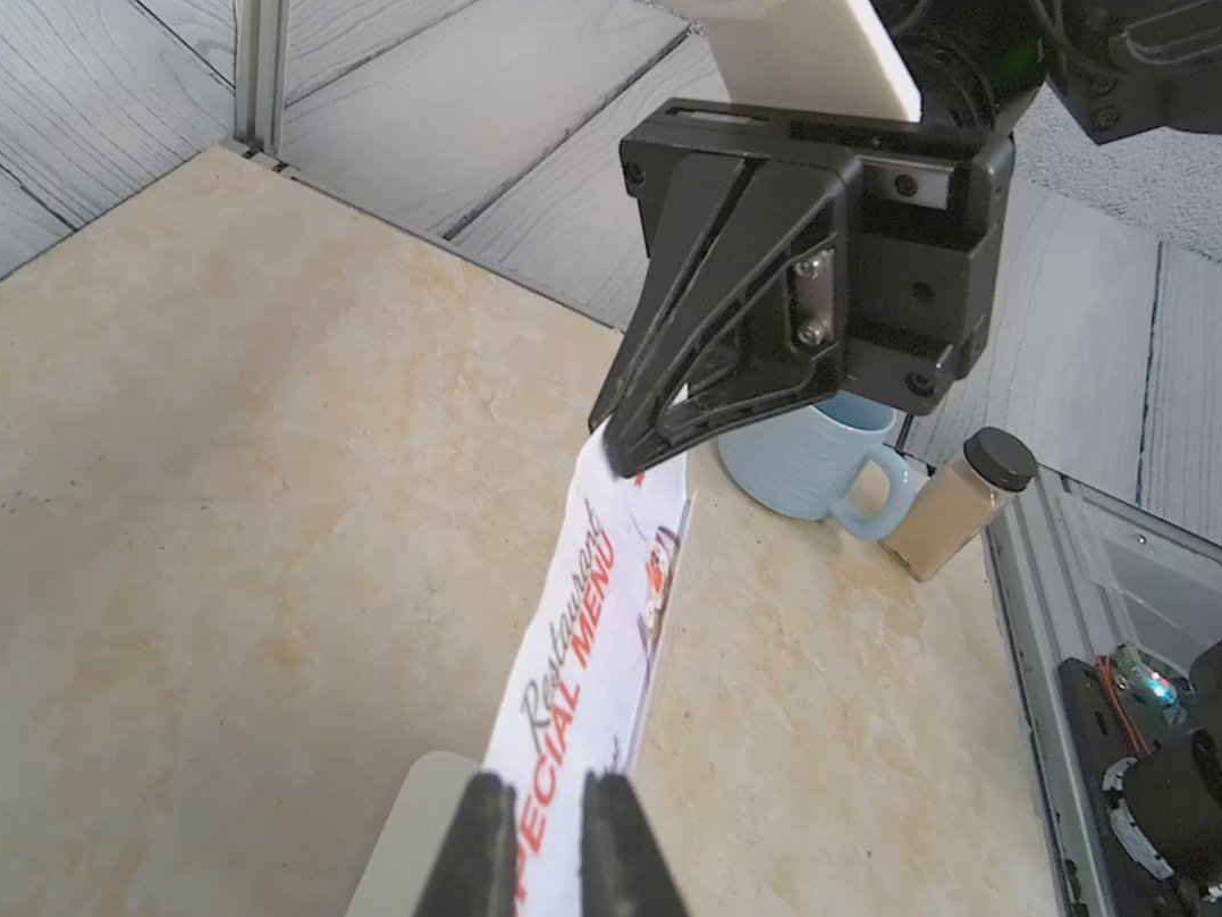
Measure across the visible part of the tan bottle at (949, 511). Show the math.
Real size: about 10.6 cm
Edges: (902, 561), (1019, 440)
Size in pixels = sqrt((1019 - 902)^2 + (561 - 440)^2) = 168 px
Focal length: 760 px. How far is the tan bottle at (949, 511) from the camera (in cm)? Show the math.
Distance from the camera = focal length * real size / size in pixels = 760 * 10.6 / 168 = 48.0 cm
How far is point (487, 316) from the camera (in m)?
0.598
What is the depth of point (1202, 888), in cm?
40.9
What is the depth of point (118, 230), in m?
0.538
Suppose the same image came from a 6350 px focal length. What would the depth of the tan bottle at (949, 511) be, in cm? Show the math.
Distance from the camera = focal length * real size / size in pixels = 6350 * 10.6 / 168 = 400.7 cm
